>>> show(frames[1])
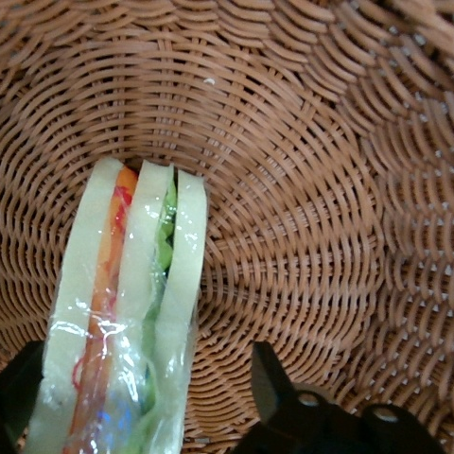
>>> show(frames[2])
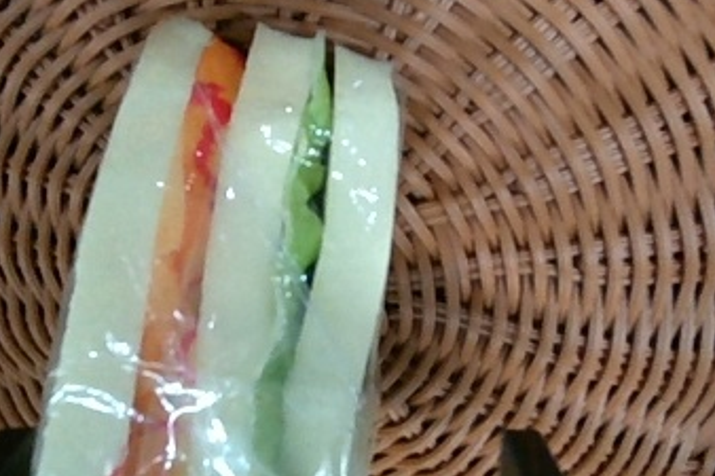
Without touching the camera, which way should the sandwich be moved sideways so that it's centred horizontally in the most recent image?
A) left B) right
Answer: B
